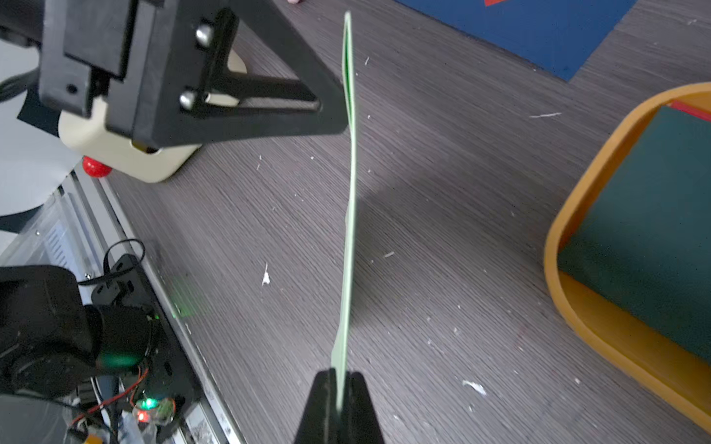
Input: For the point at column 219, row 60 and the point at column 40, row 293, whose distance to the camera is larger?
Output: the point at column 40, row 293
Input: Find the real distance, not the image one, between the point at column 219, row 60 and the point at column 648, row 29. Roughly is fine.
Output: ~339 millimeters
Input: In terms of distance from the camera, does the point at column 445, row 324 exceed the point at column 291, row 322?
Output: no
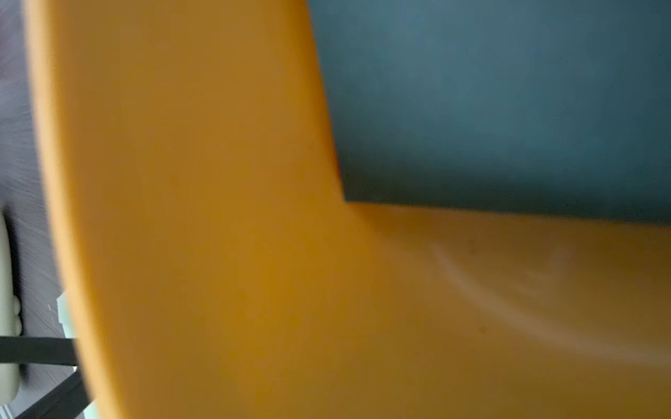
Input: For the point at column 41, row 232 and the point at column 1, row 88, whose distance to the camera is larger?
Output: the point at column 1, row 88
Input: Find the real distance, not the image one, between the point at column 3, row 0 and the point at column 41, row 232. Roughly is fine.
Output: ~174 millimeters
Input: In terms of distance from the camera, does the point at column 10, row 160 exceed the point at column 44, row 229?
Output: yes
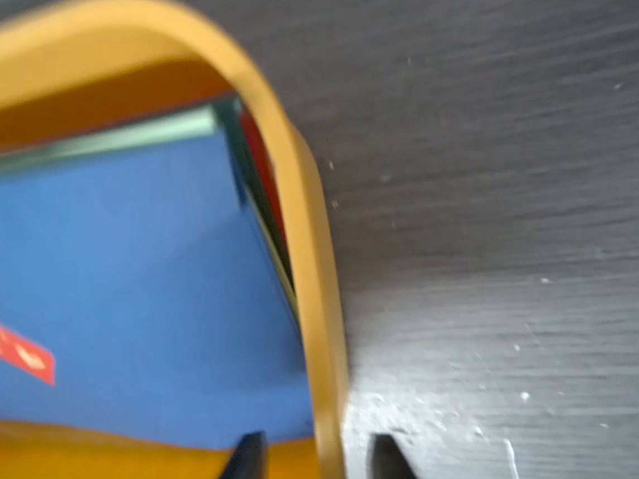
Input: For the point at column 478, row 327 and the point at column 399, row 450, whose distance to the camera is larger?
Output: the point at column 478, row 327
Input: Find the real distance, not the image one, between the point at column 420, row 155 and the point at column 544, row 341. Roughly is fine.
Output: ~76 millimeters
Input: In terms of distance from the camera, does the point at column 359, row 368 exceed the point at column 544, row 341?
Output: yes
